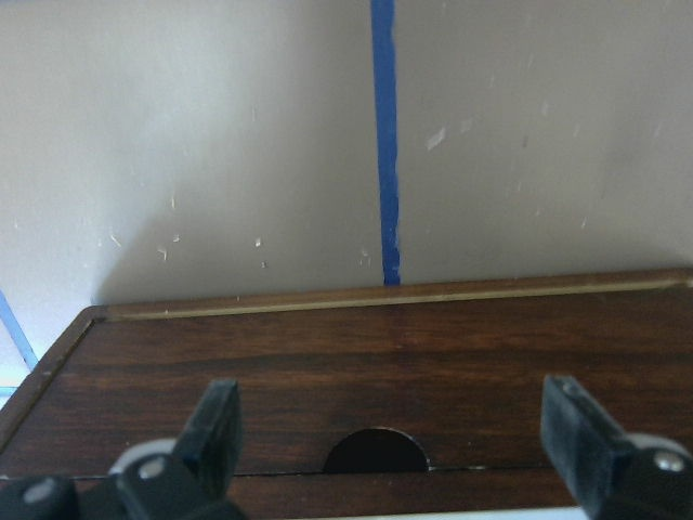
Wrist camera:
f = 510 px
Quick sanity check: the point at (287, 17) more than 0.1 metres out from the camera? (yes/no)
yes
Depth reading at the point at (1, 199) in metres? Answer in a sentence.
The depth of the point at (1, 199) is 0.266 metres.
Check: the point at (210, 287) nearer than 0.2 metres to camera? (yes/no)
no
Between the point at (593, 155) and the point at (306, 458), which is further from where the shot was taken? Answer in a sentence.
Looking at the point at (306, 458) and the point at (593, 155), the one further back is the point at (593, 155).
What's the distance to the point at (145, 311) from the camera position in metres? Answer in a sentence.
The camera sees the point at (145, 311) at a depth of 0.285 metres.
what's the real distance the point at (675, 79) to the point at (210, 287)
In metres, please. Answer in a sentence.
The distance of the point at (675, 79) from the point at (210, 287) is about 0.251 metres.
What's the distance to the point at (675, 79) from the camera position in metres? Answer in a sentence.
Seen from the camera, the point at (675, 79) lies at a depth of 0.219 metres.
